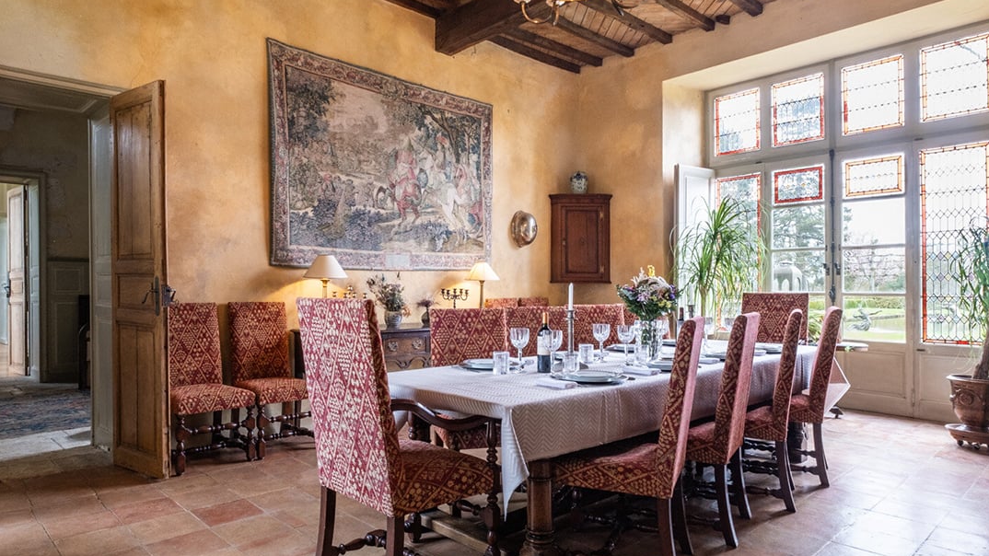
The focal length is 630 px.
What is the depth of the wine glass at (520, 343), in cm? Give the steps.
Opposite edges: (520, 327), (520, 370)
True size: about 20.3 cm
Apparent size = 370 - 327 = 43 px
Distance = focal length * true size / apparent size = 630 * 20.3 / 43 = 297.4 cm
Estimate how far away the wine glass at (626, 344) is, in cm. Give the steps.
Opposite edges: (624, 323), (629, 365)
True size: about 23.0 cm
Apparent size = sqrt((629 - 624)^2 + (365 - 323)^2) = 42 px
Distance = focal length * true size / apparent size = 630 * 23.0 / 42 = 345.0 cm
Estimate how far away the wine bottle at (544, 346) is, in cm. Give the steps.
Opposite edges: (546, 311), (542, 373)
True size: about 29.0 cm
Apparent size = sqrt((546 - 542)^2 + (373 - 311)^2) = 62 px
Distance = focal length * true size / apparent size = 630 * 29.0 / 62 = 294.7 cm
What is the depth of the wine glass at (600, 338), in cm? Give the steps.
Opposite edges: (601, 322), (601, 361)
True size: about 19.5 cm
Apparent size = 361 - 322 = 39 px
Distance = focal length * true size / apparent size = 630 * 19.5 / 39 = 315.0 cm
